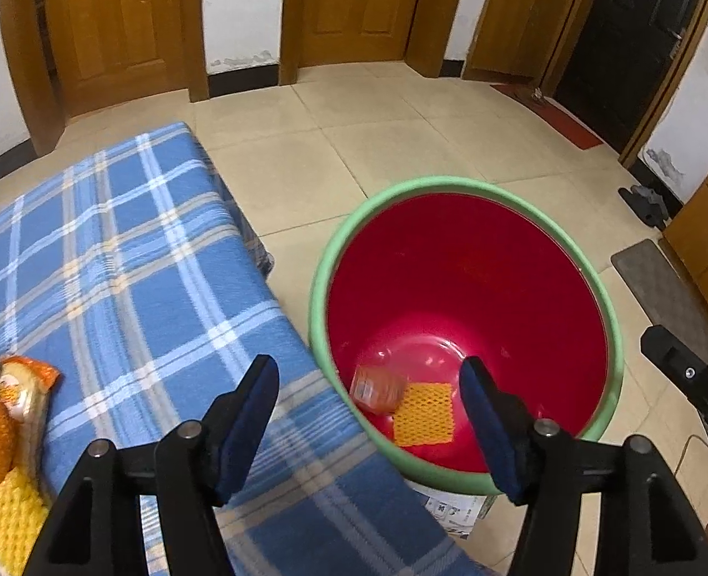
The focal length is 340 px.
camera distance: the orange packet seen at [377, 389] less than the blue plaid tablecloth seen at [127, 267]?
nope

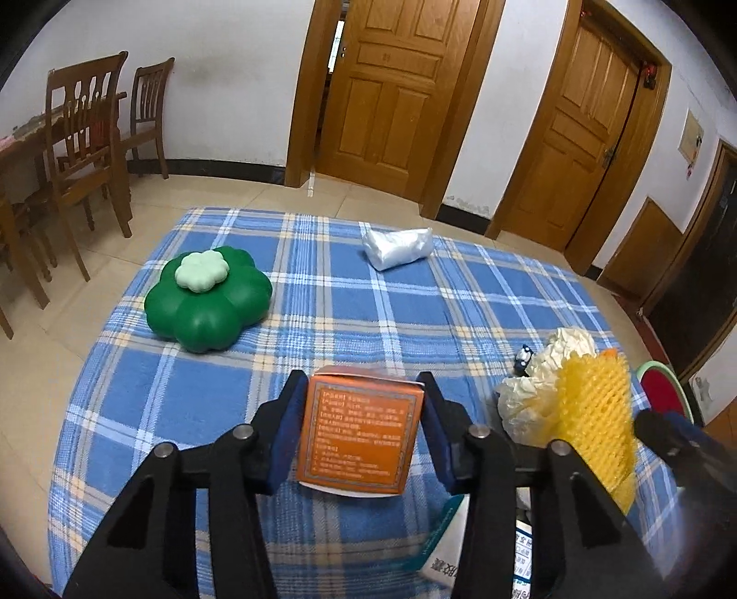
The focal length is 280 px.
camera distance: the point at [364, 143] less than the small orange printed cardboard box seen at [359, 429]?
nope

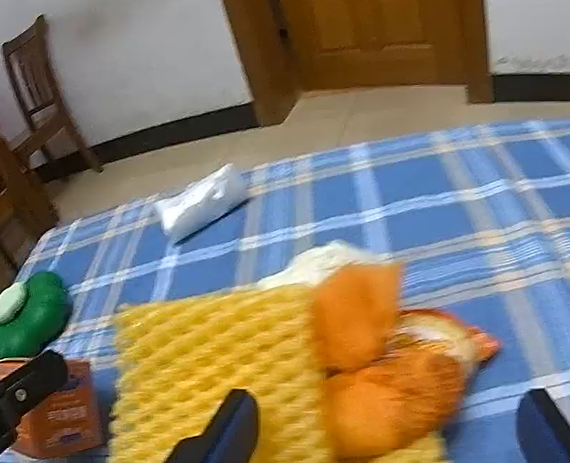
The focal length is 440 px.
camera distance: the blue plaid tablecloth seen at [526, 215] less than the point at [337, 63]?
yep

